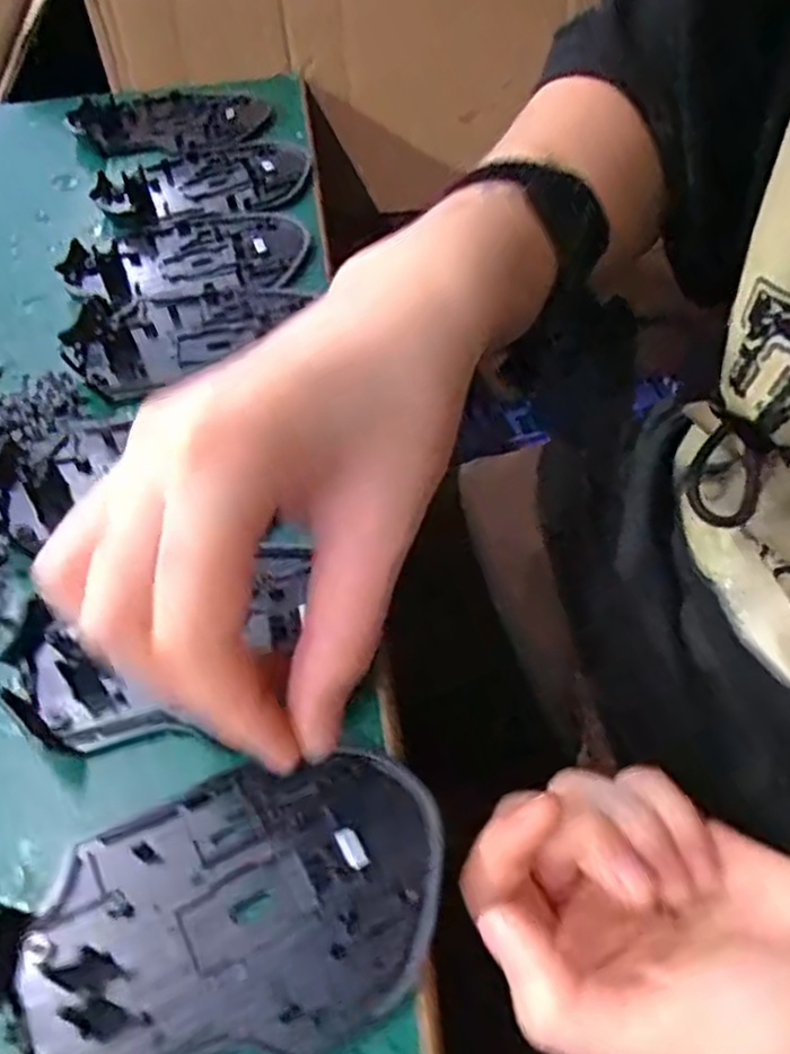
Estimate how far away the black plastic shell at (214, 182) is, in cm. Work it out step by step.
Edges: (89, 195), (312, 171)
Physical size ≈ 12.3 cm
Size in pixels = √((312 - 89)² + (195 - 171)²) = 224 px
Focal length ≈ 830 px
Distance from the camera = focal length · physical size / size in pixels = 830 · 12.3 / 224 = 45.6 cm
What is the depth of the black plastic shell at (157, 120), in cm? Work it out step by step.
Edges: (72, 131), (273, 112)
Physical size ≈ 12.1 cm
Size in pixels = √((273 - 72)² + (131 - 112)²) = 202 px
Distance from the camera = focal length · physical size / size in pixels = 830 · 12.1 / 202 = 49.7 cm
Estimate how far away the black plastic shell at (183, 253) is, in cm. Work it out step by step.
Edges: (55, 269), (313, 241)
Physical size ≈ 12.7 cm
Size in pixels = √((313 - 55)² + (269 - 241)²) = 260 px
Distance from the camera = focal length · physical size / size in pixels = 830 · 12.7 / 260 = 40.5 cm
